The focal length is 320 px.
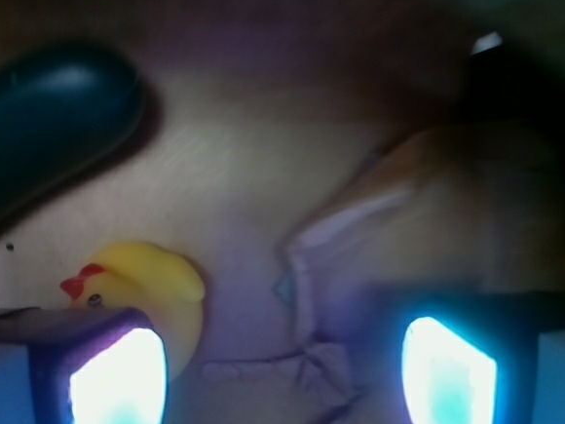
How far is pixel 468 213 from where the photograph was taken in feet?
0.28

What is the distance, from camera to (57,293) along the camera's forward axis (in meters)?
0.07

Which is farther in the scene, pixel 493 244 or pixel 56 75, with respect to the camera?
pixel 493 244

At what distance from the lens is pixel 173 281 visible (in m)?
0.07

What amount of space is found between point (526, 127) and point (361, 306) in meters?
0.07

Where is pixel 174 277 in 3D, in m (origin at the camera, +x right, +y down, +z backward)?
(-0.025, 0.015, -0.075)

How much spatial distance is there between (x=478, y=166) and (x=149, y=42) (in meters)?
0.09

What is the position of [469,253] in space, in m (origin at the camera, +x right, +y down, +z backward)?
(0.050, 0.011, -0.085)

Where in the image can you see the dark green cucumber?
(47,110)

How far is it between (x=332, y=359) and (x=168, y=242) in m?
0.05

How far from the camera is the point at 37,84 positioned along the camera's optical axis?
2.41 inches

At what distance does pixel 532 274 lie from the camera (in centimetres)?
8.6

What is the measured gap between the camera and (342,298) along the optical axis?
0.08m

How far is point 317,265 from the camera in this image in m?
0.08

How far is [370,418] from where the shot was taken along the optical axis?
3.29 inches

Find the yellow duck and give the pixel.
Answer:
[155,280]
